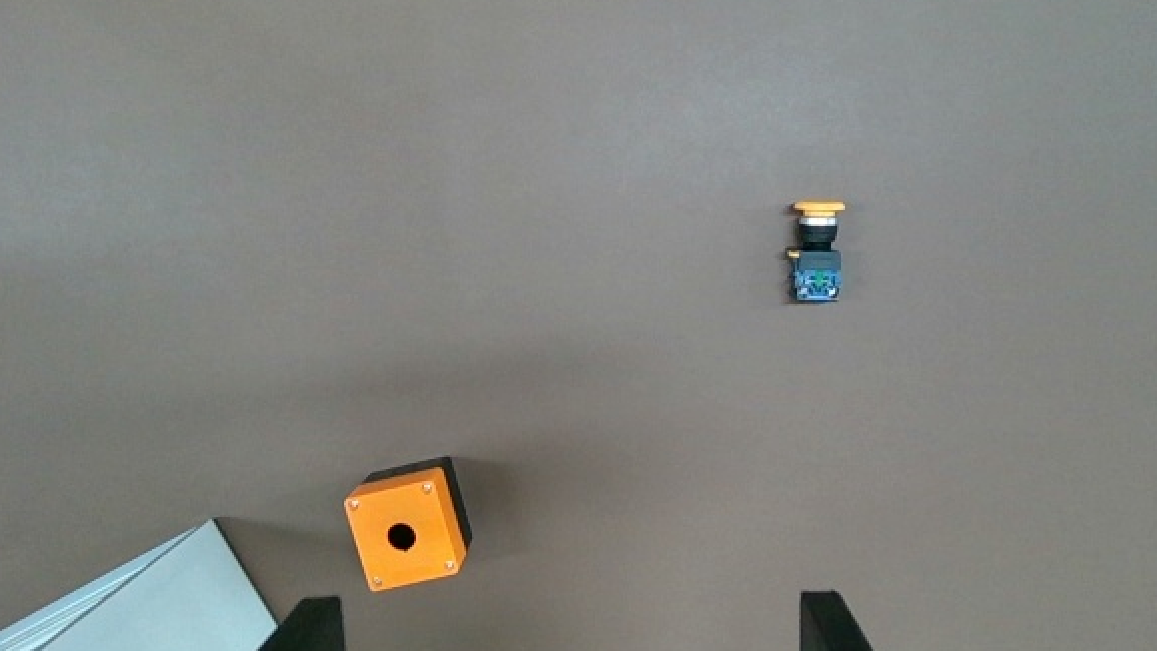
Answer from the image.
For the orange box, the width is 8.4cm.
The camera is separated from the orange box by 58.9cm.
